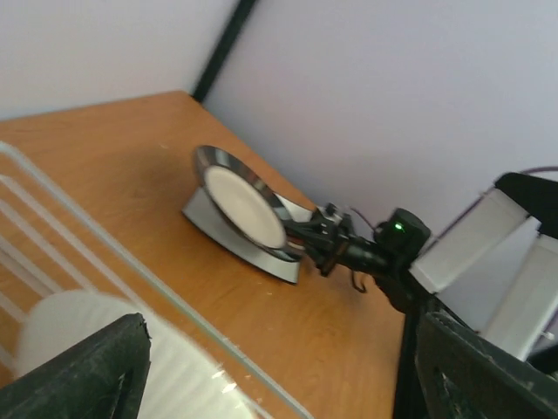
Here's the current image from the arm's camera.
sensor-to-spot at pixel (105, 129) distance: 23 inches
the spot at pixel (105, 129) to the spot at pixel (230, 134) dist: 11 inches
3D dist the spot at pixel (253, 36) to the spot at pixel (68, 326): 29 inches
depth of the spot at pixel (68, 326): 8 inches
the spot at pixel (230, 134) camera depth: 31 inches
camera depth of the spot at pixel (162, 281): 18 inches
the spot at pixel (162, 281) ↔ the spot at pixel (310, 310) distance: 10 inches
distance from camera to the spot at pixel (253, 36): 30 inches
